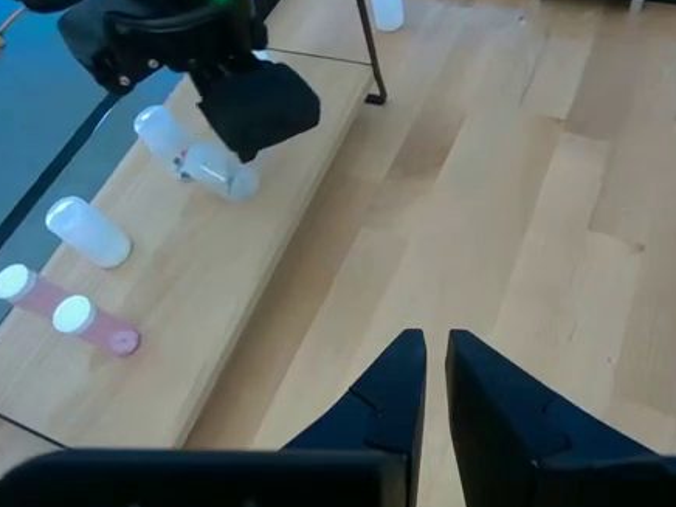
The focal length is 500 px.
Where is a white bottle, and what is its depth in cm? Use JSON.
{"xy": [78, 224], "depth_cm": 37.8}
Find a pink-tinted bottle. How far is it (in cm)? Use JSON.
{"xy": [81, 320], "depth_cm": 33.1}
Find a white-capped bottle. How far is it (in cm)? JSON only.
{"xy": [202, 162], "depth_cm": 43.1}
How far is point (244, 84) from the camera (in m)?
0.30
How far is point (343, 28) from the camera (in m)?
0.59
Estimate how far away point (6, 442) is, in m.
0.41
